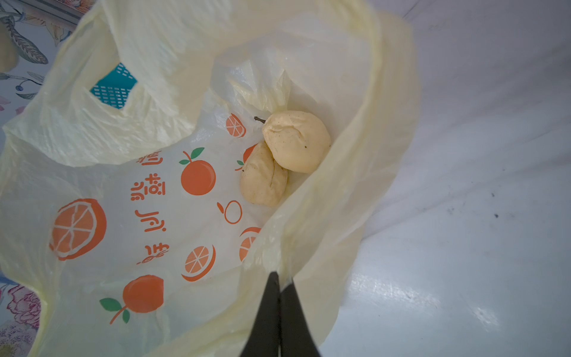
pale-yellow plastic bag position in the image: (92, 139)
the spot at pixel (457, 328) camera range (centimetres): 19.9
